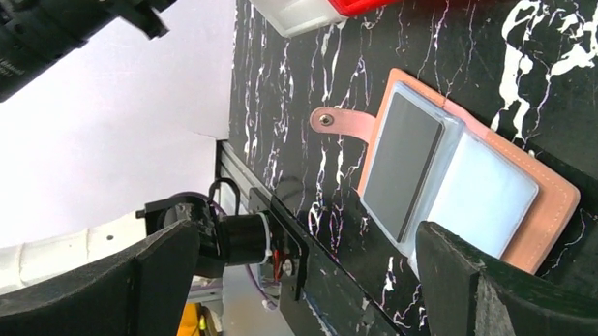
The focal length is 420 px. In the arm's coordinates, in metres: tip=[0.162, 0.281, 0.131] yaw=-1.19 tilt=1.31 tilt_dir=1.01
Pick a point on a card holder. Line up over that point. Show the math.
Card holder: pixel (554, 200)
Going straight down, the gripper lands at: (506, 219)
Gap right in the picture ≈ 0.022 m
Gap up in the picture ≈ 0.009 m
Picture right, in the arm's axes = (cos(yaw), sin(yaw)) = (cos(-1.19), sin(-1.19)) = (0.372, -0.928)
Picture up, in the arm's axes = (-sin(yaw), cos(yaw)) = (0.928, 0.372)
Move = gap right · picture right + gap up · picture up = 0.022 · (0.372, -0.928) + 0.009 · (0.928, 0.372) = (0.017, -0.017) m
New position = tip + move = (0.162, 0.281) + (0.017, -0.017) = (0.179, 0.264) m
Distance to move = √(0.017² + (-0.017)²) = 0.024 m
Lined up to begin with (within 0.02 m)? 0.024 ≥ 0.02, so no
